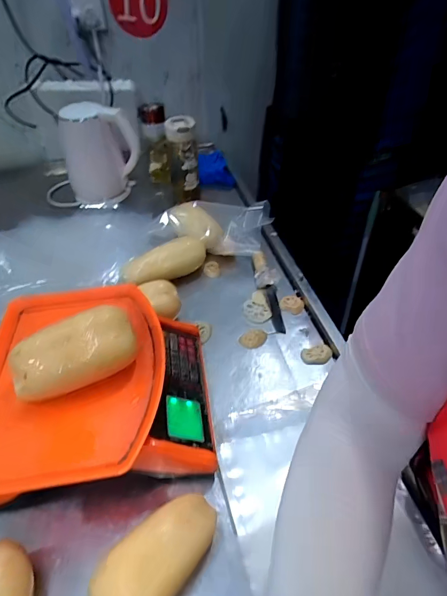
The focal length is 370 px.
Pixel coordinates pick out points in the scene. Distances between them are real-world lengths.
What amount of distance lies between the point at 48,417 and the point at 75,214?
649 millimetres

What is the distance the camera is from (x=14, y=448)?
0.39 metres

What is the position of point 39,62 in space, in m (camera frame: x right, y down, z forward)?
(-0.458, -0.586, 0.912)

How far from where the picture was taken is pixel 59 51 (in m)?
0.96

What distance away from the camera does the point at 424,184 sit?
0.99m

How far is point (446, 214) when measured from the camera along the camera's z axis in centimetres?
23.3

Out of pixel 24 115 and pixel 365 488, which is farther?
pixel 24 115

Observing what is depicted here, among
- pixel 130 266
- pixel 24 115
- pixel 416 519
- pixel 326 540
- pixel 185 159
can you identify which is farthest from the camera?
pixel 24 115

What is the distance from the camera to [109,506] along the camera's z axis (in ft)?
1.50

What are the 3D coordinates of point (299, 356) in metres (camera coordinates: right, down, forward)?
(0.127, 0.098, 0.614)

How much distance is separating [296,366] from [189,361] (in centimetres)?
17.9

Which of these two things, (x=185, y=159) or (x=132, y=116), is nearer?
(x=185, y=159)

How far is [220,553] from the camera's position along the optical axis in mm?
416

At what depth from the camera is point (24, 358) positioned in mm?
414

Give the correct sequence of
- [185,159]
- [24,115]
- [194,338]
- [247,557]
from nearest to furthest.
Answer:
[247,557] → [194,338] → [185,159] → [24,115]

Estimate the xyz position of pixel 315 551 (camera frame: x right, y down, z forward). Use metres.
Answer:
(0.070, 0.194, 0.280)

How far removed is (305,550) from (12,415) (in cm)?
33.1

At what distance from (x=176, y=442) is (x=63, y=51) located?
102.4cm

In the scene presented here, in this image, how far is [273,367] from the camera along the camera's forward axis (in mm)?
603

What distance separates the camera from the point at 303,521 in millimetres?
292

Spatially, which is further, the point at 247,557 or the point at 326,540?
the point at 247,557

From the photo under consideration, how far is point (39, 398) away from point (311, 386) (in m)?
0.38

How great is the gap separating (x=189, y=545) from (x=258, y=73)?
783 millimetres
